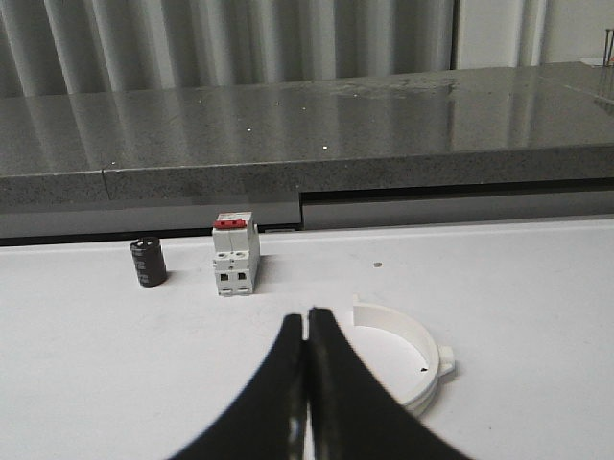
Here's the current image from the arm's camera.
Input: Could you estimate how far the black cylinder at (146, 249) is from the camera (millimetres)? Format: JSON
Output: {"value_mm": 487}
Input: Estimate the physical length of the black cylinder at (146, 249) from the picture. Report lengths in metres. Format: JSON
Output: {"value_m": 0.053}
